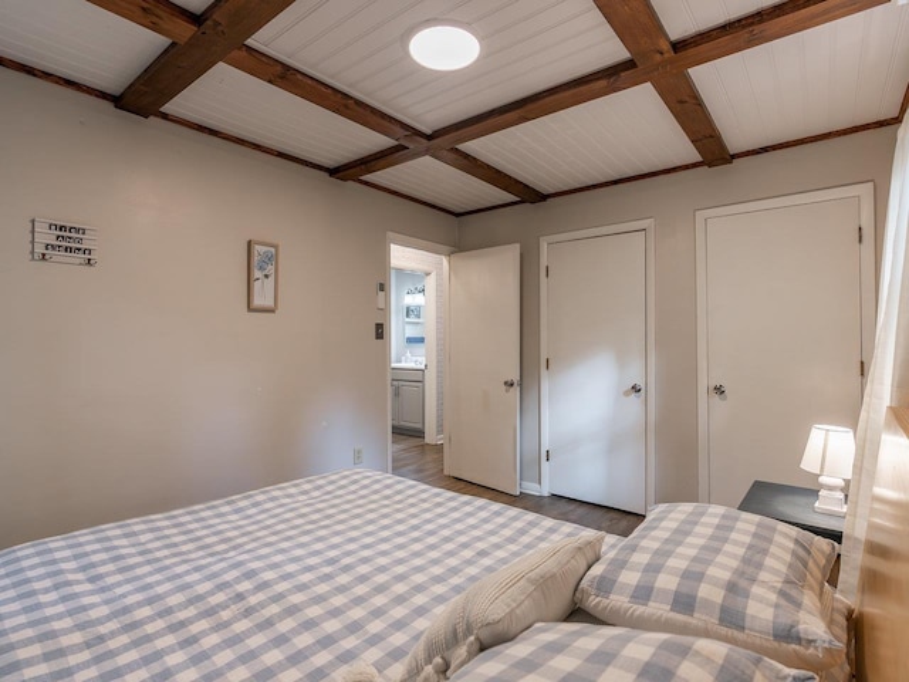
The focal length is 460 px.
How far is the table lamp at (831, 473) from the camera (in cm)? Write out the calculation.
Edges: (833, 424), (819, 512)
True size: about 36.0 cm
Size in the image = sqrt((833 - 819)^2 + (512 - 424)^2) = 89 px
Depth = focal length * true size / size in the image = 460 * 36.0 / 89 = 186.1 cm
